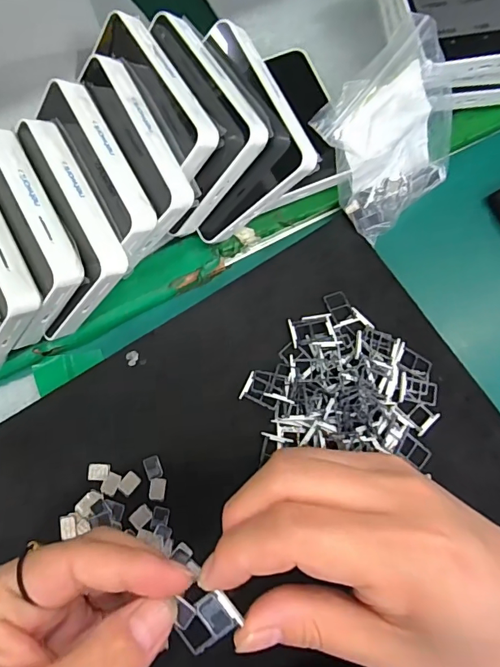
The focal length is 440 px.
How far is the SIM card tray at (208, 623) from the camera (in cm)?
16.2
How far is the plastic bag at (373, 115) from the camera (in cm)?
27.7
